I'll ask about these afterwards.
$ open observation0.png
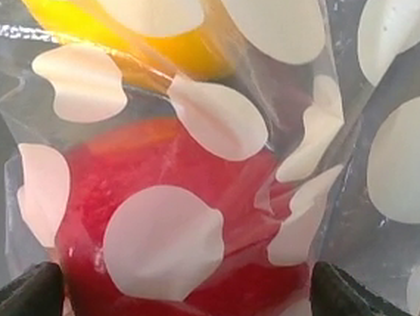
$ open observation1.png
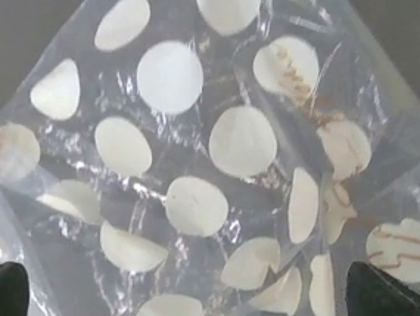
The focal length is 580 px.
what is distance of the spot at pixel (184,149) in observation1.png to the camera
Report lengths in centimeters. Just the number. 24.3
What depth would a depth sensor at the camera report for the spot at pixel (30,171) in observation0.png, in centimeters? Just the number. 14.1
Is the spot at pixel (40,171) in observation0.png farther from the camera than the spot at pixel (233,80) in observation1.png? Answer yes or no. no
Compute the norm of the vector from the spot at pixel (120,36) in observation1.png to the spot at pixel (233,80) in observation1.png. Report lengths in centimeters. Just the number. 5.5
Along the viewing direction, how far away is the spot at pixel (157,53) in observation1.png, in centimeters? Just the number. 24.0
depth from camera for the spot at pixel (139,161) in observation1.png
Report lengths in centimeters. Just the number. 25.0
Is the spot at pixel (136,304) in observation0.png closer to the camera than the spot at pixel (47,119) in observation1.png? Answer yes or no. yes
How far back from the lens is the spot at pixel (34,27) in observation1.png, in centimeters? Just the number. 36.8
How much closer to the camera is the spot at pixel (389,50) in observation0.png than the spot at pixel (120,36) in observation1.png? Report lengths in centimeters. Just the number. 6.8
